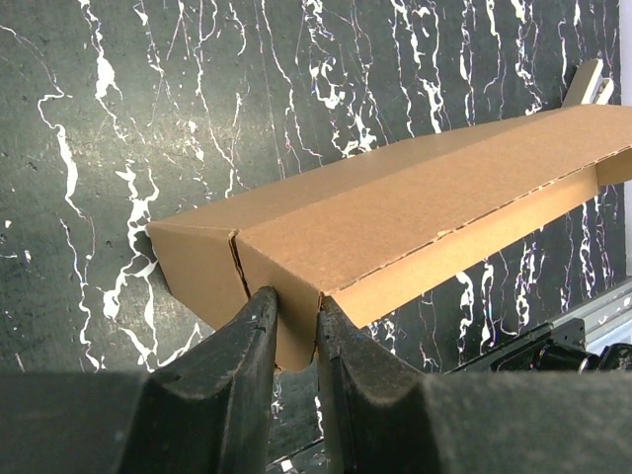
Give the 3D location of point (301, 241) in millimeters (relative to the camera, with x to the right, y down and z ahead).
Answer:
(-6, 2, 162)

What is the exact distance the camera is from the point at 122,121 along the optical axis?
30.3cm

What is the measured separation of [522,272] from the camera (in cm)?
56.4

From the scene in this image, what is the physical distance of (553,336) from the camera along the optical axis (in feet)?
1.946

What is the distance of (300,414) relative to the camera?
15.75 inches

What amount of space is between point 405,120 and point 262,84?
16.1 centimetres

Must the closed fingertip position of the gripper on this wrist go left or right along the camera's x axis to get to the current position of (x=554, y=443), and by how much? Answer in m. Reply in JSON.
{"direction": "right", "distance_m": 0.025}

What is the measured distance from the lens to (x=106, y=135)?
0.298 meters

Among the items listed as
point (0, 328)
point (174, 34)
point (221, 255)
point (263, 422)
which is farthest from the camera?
point (174, 34)

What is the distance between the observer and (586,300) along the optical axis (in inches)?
25.75

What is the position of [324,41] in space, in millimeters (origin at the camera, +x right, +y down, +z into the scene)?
(7, -175, 385)

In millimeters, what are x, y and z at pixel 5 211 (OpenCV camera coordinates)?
(-203, -16, 269)

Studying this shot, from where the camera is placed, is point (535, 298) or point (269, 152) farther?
point (535, 298)

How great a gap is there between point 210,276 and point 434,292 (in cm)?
32.4

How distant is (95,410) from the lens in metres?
0.031

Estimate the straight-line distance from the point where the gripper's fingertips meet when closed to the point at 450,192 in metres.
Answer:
0.092

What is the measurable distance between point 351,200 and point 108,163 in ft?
0.652

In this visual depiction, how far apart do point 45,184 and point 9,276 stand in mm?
66

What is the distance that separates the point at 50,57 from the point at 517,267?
54.2cm

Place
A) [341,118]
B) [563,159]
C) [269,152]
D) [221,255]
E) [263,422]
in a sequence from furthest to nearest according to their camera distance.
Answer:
[341,118]
[269,152]
[563,159]
[221,255]
[263,422]

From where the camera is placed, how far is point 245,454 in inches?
3.08

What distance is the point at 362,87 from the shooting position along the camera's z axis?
0.411 m

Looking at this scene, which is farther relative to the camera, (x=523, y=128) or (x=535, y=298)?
(x=535, y=298)

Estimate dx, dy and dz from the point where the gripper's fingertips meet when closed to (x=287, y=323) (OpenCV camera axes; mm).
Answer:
(-2, 12, 6)

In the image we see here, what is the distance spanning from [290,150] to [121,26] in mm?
158

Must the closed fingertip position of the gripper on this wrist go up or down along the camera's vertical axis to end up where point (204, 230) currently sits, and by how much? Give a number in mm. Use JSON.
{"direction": "up", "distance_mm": 22}

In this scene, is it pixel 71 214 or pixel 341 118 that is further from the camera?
pixel 341 118
